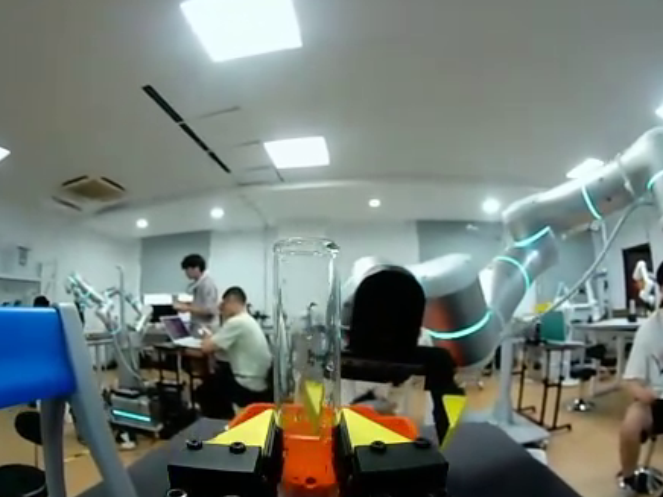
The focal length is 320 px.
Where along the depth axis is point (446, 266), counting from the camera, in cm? 43.6
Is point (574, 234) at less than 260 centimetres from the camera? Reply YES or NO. NO
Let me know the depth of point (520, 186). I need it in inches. 152.7
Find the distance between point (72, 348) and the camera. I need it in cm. 18.1
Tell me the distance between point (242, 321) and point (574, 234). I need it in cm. 593.8
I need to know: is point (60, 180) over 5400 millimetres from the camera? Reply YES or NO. NO
